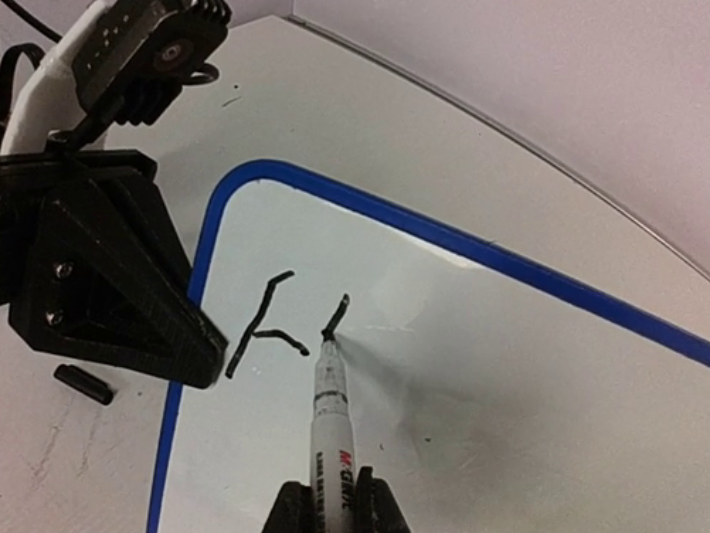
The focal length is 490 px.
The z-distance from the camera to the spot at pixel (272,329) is 152mm.
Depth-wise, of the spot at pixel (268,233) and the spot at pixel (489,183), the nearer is the spot at pixel (268,233).
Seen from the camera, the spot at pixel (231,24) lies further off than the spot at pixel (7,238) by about 478mm.
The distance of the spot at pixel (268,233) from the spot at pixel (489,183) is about 353mm.
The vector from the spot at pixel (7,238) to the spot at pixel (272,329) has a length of 96mm.
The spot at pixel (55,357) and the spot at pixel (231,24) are 520mm apart.
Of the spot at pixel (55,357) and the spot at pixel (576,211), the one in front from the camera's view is the spot at pixel (55,357).
